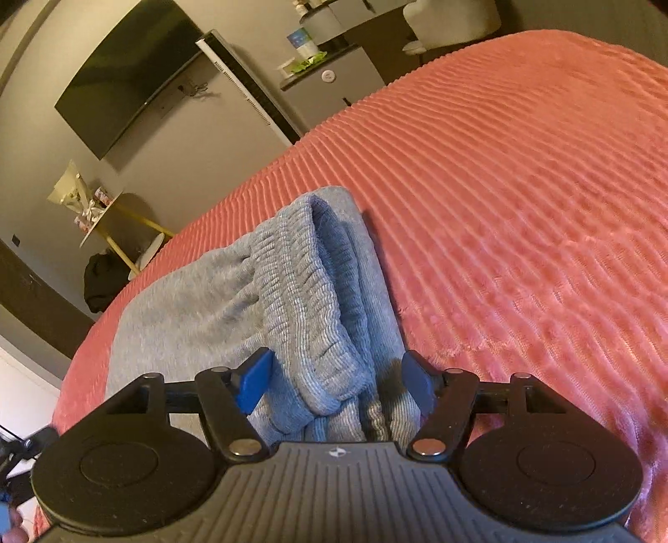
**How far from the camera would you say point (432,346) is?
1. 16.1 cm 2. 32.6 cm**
1. 16.1 cm

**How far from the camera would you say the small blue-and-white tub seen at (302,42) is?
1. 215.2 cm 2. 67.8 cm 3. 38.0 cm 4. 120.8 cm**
4. 120.8 cm

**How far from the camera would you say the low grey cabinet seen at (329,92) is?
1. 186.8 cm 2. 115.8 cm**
2. 115.8 cm

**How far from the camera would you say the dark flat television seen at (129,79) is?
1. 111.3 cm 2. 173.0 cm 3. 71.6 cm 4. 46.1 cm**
1. 111.3 cm

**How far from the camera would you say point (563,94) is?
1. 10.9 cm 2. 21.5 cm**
2. 21.5 cm

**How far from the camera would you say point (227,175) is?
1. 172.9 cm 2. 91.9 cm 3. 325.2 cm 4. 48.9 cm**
1. 172.9 cm

